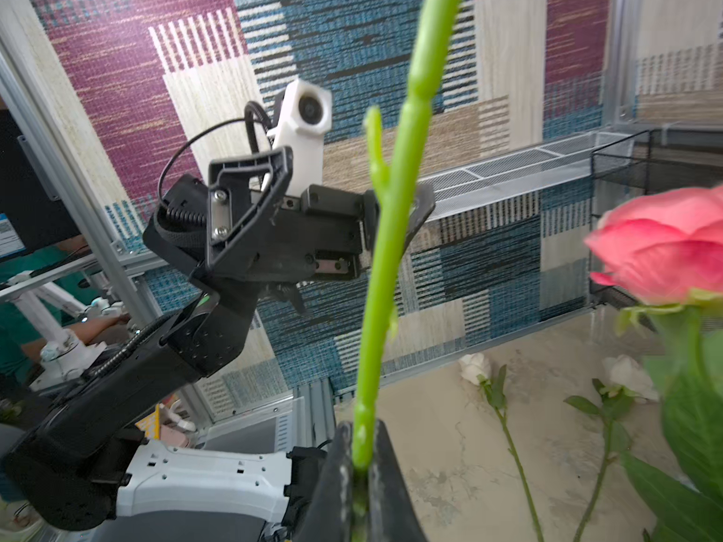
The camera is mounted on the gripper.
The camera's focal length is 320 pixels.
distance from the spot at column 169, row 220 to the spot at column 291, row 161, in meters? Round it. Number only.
0.17
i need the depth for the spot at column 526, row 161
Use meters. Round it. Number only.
0.62
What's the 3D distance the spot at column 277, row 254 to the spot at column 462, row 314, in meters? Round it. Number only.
0.67
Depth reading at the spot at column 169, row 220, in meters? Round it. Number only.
0.26
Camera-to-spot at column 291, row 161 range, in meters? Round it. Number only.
0.15
